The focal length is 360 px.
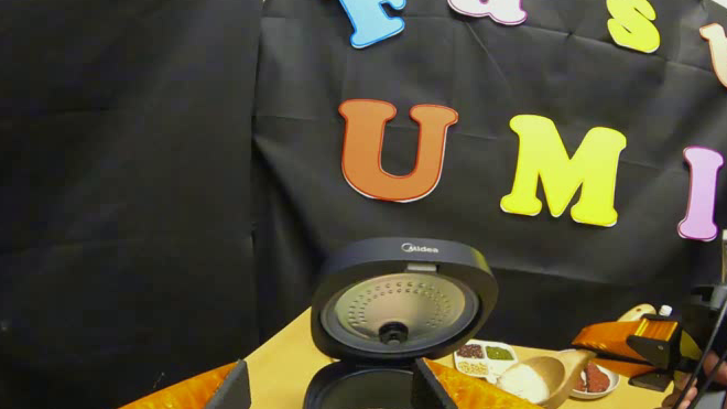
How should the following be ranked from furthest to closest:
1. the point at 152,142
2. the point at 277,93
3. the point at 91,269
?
the point at 277,93, the point at 152,142, the point at 91,269

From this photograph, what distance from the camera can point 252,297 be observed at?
1007 mm

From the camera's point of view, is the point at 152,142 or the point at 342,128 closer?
the point at 152,142

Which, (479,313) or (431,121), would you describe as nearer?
(479,313)

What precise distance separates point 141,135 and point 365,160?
1.886 feet

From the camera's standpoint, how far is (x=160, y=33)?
0.64 m

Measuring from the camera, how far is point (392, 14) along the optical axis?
873 millimetres

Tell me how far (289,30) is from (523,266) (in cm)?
101.0

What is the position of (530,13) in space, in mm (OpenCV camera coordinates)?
(466, -598, 756)

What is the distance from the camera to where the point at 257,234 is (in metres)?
1.02

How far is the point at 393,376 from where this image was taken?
0.46m

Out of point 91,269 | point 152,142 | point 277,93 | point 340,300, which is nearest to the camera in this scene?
point 340,300

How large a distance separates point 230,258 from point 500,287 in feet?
2.43

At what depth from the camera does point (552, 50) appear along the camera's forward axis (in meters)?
0.76

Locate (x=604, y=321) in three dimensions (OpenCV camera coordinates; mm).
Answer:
(681, 360, 764)

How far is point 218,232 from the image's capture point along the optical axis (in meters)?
0.89

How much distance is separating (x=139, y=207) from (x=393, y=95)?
717 mm

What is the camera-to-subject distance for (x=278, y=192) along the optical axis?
994 millimetres

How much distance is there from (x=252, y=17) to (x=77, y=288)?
934 millimetres

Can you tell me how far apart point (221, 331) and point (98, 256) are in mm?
463

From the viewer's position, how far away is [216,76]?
809mm

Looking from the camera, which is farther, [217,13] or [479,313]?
[217,13]

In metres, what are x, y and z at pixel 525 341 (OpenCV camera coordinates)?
(0.460, 0.426, 0.839)
